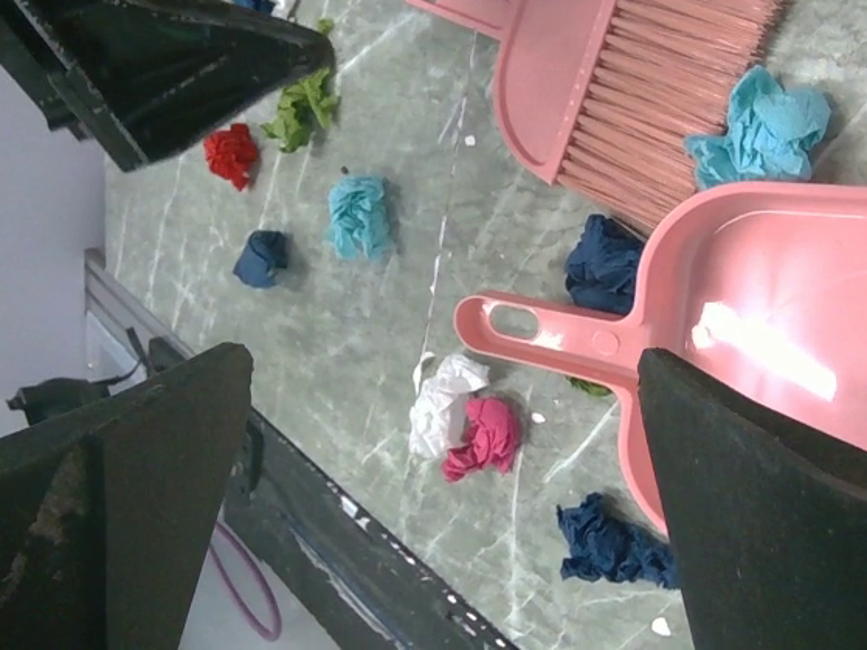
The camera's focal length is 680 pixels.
1. With a left-right mirroring error, which side of the gripper would the red scrap @ <233, 145> show up on in the camera image, right or left?
right
2. Sideways bump of the red scrap @ <233, 145> with the gripper: trailing edge is right or left, camera view?
right
